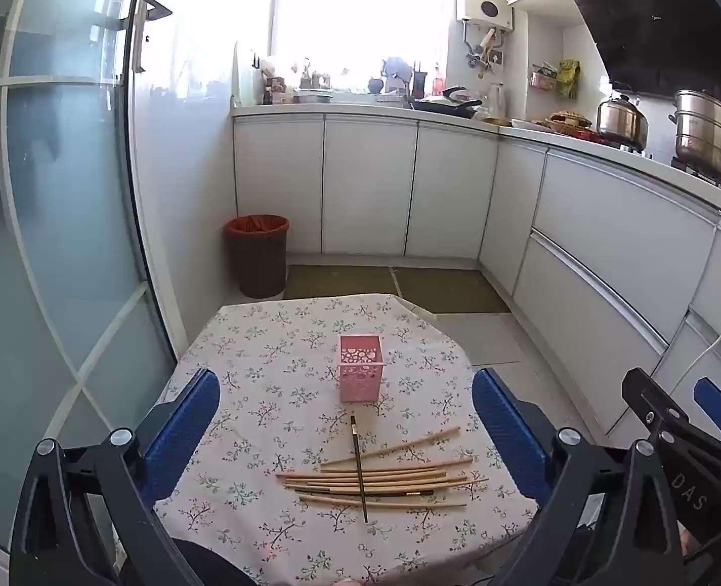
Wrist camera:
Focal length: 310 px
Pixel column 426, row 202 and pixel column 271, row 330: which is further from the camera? Pixel column 426, row 202
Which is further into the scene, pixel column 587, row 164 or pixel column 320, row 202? Pixel column 320, row 202
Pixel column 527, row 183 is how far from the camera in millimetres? 1070 millimetres
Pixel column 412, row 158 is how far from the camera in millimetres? 1283 millimetres
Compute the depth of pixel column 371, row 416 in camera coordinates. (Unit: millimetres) 515 millimetres
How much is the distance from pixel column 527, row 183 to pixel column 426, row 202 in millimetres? 489 millimetres
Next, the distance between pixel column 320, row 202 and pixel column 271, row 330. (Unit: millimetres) 837 millimetres
